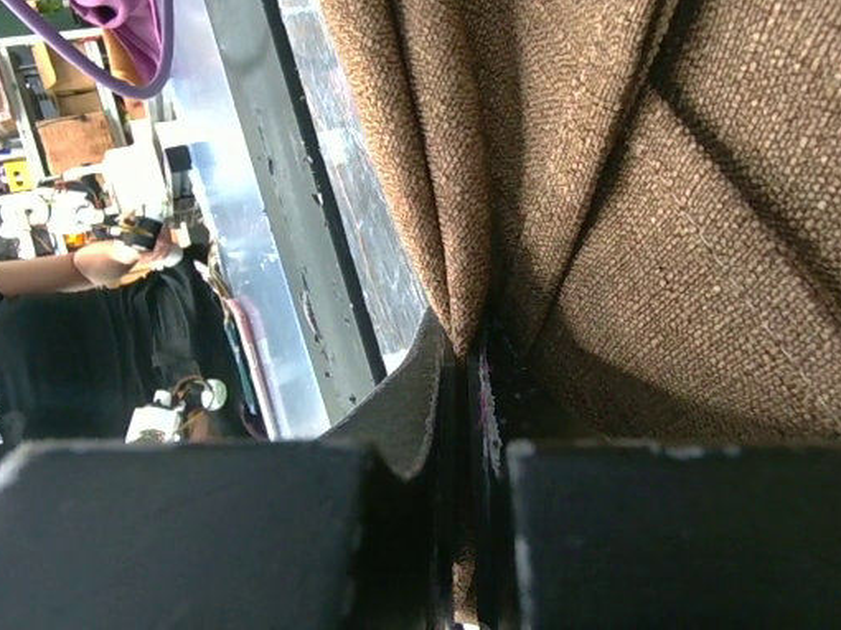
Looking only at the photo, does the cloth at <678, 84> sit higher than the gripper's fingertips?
yes
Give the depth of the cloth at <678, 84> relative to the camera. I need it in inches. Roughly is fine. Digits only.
3
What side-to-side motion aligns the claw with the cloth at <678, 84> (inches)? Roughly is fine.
1 right
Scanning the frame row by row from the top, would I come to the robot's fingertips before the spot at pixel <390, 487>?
yes
